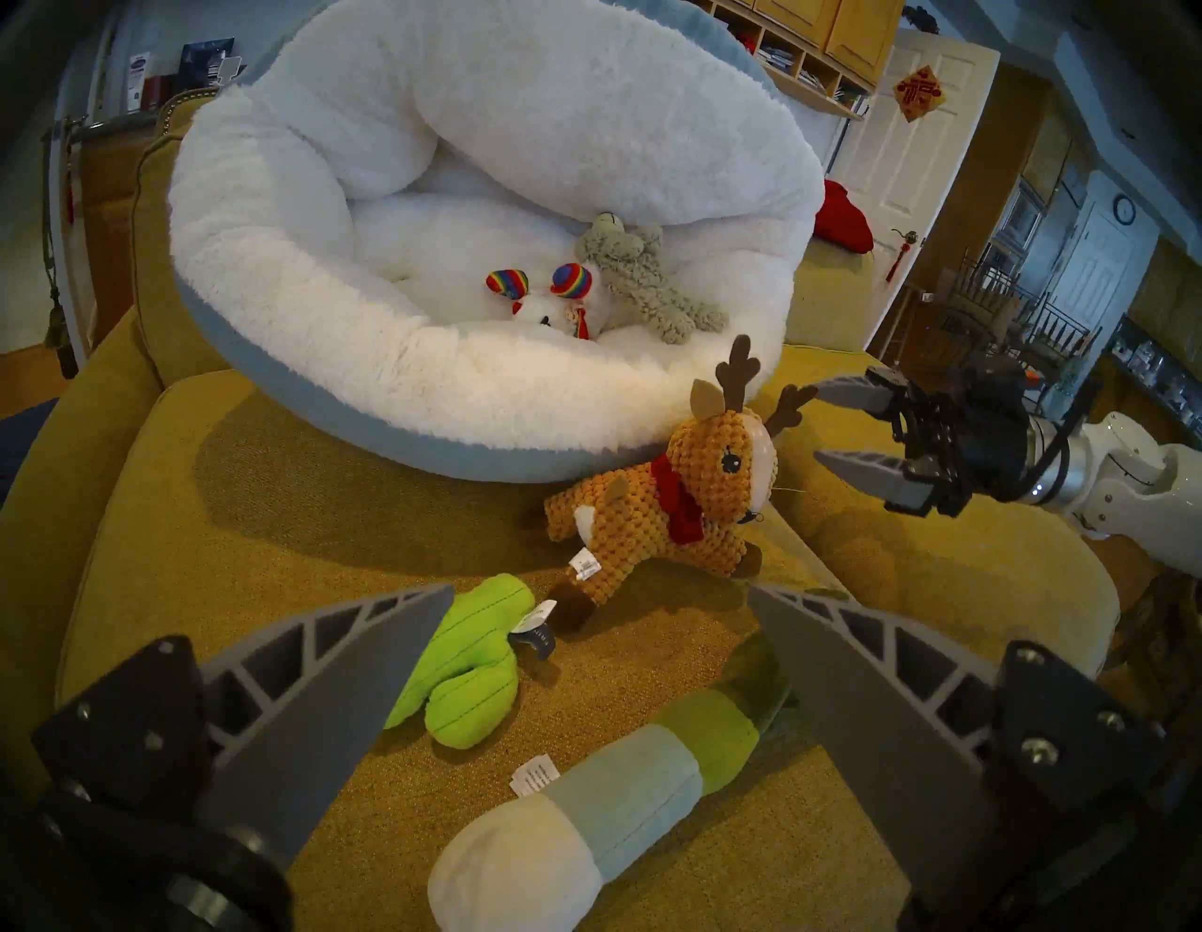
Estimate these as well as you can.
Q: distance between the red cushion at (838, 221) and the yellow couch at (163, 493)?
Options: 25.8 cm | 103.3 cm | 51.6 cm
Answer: 103.3 cm
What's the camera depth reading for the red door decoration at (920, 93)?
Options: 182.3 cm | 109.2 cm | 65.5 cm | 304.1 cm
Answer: 182.3 cm
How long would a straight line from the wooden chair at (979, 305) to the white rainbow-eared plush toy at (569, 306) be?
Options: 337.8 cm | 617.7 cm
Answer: 337.8 cm
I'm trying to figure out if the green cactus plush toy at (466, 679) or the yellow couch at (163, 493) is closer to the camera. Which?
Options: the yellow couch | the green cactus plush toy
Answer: the green cactus plush toy
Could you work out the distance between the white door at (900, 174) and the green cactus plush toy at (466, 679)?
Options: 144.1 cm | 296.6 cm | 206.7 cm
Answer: 296.6 cm
